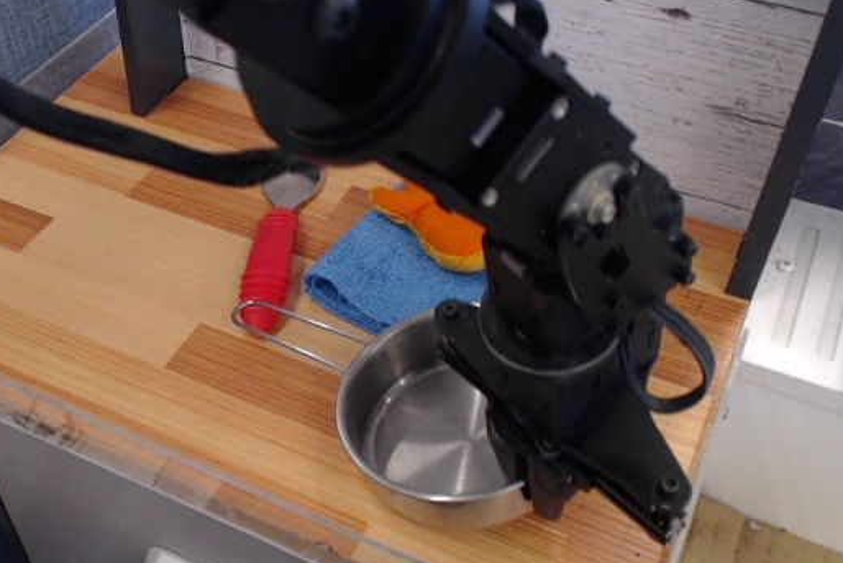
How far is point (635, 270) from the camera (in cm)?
24.3
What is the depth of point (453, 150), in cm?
19.4
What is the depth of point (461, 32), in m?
0.159
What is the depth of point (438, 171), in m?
0.197
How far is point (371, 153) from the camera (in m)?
0.168
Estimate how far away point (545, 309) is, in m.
0.252
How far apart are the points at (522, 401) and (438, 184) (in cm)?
13.0
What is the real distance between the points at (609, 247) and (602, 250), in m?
0.002
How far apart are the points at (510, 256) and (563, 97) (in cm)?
6.5
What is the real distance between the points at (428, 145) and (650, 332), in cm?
14.4
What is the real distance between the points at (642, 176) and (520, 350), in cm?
7.2
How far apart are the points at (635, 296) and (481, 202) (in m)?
0.073
